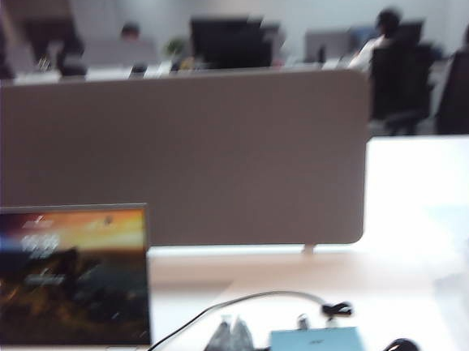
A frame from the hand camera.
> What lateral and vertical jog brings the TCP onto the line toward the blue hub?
right 73 millimeters / down 349 millimeters
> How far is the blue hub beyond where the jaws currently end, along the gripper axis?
approx. 235 millimeters
